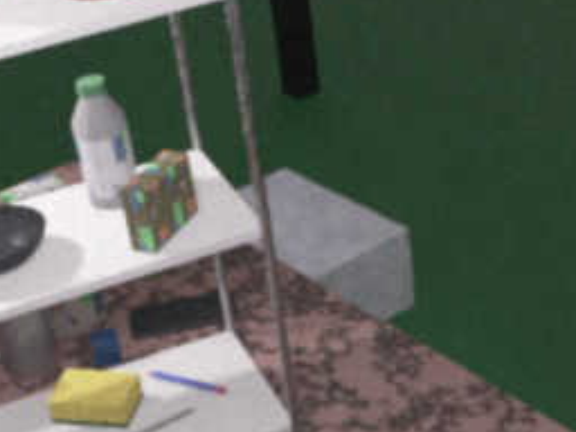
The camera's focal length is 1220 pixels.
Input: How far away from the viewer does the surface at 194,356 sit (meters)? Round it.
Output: 1.5 meters
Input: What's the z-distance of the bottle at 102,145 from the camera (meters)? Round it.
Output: 1.3 meters
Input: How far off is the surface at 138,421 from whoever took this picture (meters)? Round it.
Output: 1.4 meters
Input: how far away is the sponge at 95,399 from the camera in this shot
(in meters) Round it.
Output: 1.4 meters
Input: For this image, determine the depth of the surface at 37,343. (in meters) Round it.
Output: 1.5 meters
